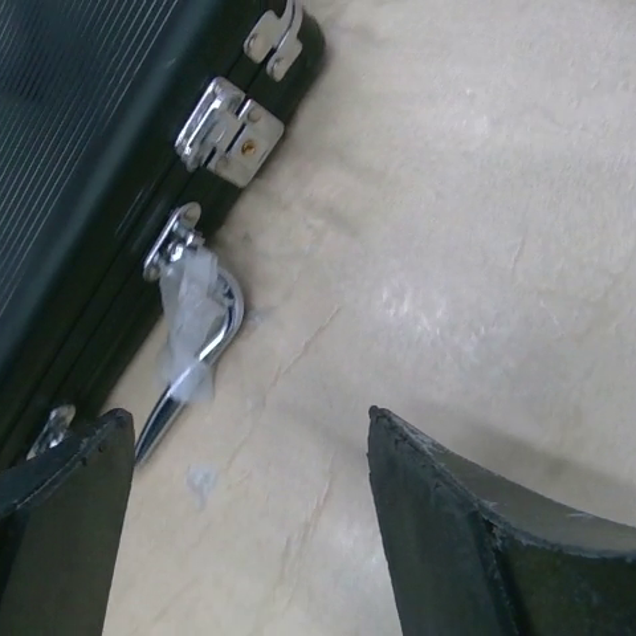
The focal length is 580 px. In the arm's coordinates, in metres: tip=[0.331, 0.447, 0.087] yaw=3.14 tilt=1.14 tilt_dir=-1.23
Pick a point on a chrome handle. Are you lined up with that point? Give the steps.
Chrome handle: pixel (199, 347)
Going straight down, the gripper lands at: (361, 433)
Offset right in the image ≈ -0.061 m
Offset up in the image ≈ 0.034 m
Image right, in the arm's axes = (cos(yaw), sin(yaw)) = (cos(3.14), sin(3.14)) = (-1.000, 0.002)
Image up, in the arm's axes = (-sin(yaw), cos(yaw)) = (-0.002, -1.000)
Move = offset right × image right + offset up × image up = -0.061 × (-1.000, 0.002) + 0.034 × (-0.002, -1.000) = (0.061, -0.034) m
Target = tip + move = (0.331, 0.447) + (0.061, -0.034) = (0.392, 0.413) m
Length of the move = √(0.061² + (-0.034)²) = 0.070 m
Lined up (within 0.02 m)? 0.070 ≥ 0.02, so no
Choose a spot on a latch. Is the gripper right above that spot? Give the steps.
Latch: pixel (227, 127)
Going straight down, the gripper lands at: (361, 433)
Offset right in the image ≈ -0.023 m
Offset up in the image ≈ 0.103 m
Image right, in the arm's axes = (cos(yaw), sin(yaw)) = (cos(3.14), sin(3.14)) = (-1.000, 0.002)
Image up, in the arm's axes = (-sin(yaw), cos(yaw)) = (-0.002, -1.000)
Move = offset right × image right + offset up × image up = -0.023 × (-1.000, 0.002) + 0.103 × (-0.002, -1.000) = (0.023, -0.103) m
Target = tip + move = (0.331, 0.447) + (0.023, -0.103) = (0.354, 0.344) m
Length of the move = √(0.023² + (-0.103)²) = 0.106 m
Lined up (within 0.02 m)? 0.106 ≥ 0.02, so no
